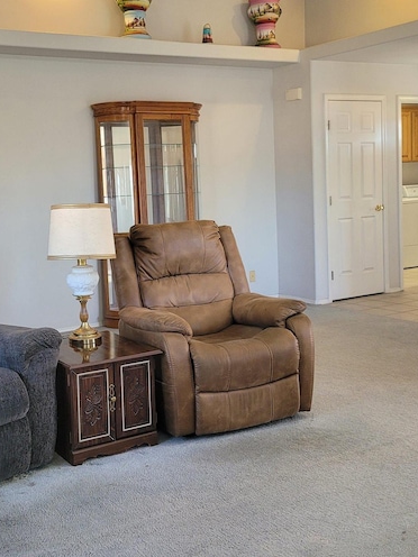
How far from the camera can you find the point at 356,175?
269 inches

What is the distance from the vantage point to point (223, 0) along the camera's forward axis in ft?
20.4

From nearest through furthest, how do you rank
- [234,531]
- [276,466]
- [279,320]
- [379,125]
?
[234,531] < [276,466] < [279,320] < [379,125]

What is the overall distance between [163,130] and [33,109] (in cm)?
113

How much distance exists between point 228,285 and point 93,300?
2.09m

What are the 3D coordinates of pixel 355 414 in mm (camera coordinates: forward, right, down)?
(3733, 759, 707)

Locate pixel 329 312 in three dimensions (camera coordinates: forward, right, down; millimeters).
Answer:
(6288, 1069, 297)

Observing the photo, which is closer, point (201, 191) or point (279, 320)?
point (279, 320)

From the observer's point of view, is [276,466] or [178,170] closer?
[276,466]

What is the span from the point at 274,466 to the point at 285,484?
0.18m

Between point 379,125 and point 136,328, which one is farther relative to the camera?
point 379,125

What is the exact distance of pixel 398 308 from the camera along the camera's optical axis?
21.3 feet

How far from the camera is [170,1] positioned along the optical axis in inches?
234

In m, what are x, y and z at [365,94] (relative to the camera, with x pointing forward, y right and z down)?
(6.75, 1.53, -1.80)

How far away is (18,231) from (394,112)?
4.01m

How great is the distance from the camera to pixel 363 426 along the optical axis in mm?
3572

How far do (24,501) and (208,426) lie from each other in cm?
98

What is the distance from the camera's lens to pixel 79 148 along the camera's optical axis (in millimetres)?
5614

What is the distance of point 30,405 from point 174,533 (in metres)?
0.85

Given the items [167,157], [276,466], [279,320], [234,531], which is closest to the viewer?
[234,531]

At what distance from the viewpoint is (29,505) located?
2.73 m

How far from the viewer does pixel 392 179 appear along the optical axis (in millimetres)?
7124

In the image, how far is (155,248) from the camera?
3902mm
